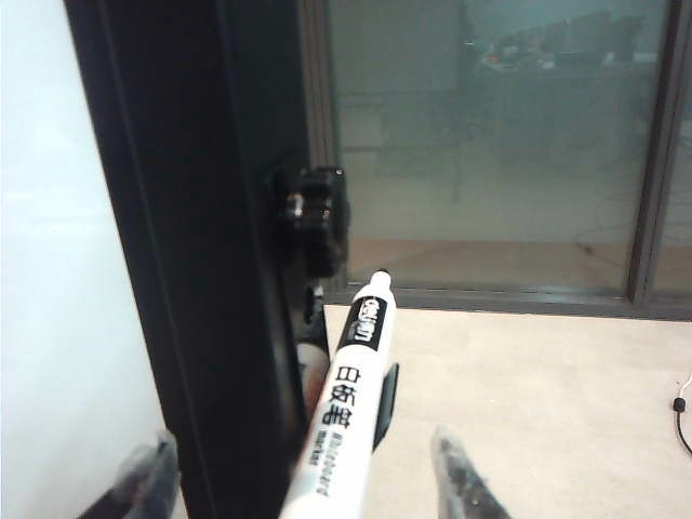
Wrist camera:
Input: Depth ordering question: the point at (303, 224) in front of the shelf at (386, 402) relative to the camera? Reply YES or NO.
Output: YES
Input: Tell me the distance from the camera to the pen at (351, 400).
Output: 12.0 cm
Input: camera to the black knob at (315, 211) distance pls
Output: 9.9 cm
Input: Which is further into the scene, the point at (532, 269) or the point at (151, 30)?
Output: The point at (532, 269)
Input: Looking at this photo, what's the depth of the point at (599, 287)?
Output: 188.9 cm
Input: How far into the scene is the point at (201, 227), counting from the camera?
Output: 9.4 cm
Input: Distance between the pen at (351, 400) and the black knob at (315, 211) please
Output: 4.9 cm
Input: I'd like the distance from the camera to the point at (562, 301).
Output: 182.7 cm
